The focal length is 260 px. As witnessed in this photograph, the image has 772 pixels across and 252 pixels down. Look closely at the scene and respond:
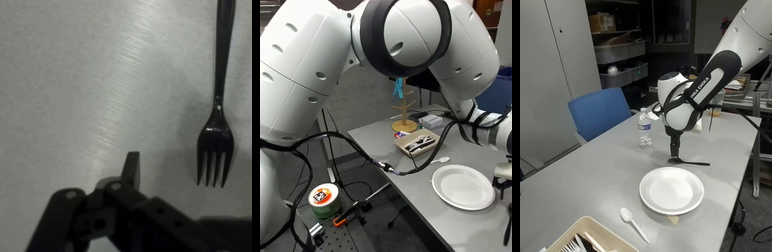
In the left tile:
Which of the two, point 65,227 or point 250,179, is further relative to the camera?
point 250,179

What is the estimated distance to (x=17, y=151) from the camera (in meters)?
0.260

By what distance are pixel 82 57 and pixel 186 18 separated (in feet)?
0.290

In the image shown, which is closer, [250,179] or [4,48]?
[250,179]

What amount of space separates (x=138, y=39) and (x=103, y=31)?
1.13 inches

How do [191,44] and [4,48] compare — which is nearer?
[191,44]

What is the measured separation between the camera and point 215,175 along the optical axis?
0.204 meters

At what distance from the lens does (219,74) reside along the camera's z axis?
18.3cm

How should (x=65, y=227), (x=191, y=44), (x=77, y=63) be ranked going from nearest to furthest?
(x=65, y=227)
(x=191, y=44)
(x=77, y=63)

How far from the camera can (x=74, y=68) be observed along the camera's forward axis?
0.221m

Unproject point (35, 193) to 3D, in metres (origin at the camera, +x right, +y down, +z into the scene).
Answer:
(-0.089, 0.067, 0.268)

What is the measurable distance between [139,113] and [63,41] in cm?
8.5

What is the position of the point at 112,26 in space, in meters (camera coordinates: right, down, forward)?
(-0.010, -0.077, 0.202)

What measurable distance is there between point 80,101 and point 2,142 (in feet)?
0.305

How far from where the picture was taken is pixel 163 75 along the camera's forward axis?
200mm

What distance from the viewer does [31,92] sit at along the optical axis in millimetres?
238

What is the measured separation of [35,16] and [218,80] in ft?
0.506

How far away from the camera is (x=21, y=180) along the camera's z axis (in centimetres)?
26.8

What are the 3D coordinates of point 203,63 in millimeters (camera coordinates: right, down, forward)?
(59, -48, 189)

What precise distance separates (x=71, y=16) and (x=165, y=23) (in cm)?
7.5

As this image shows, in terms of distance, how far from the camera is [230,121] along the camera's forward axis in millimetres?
194

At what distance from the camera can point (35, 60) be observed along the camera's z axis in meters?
0.229

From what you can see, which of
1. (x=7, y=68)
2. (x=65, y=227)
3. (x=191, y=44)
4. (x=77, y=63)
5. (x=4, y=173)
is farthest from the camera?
(x=4, y=173)
